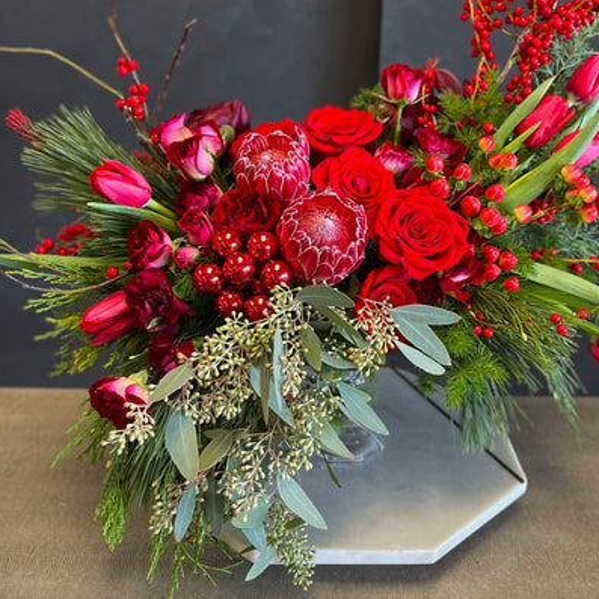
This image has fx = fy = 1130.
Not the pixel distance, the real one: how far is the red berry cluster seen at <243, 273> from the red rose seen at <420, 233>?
Approximately 133 mm
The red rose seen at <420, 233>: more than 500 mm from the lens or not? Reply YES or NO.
YES
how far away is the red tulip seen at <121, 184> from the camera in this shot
Approximately 844 mm
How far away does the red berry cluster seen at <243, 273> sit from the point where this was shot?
Approximately 822 mm
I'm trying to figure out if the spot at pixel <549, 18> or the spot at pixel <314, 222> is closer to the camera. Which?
The spot at pixel <314, 222>
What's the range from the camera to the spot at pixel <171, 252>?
Approximately 857 mm
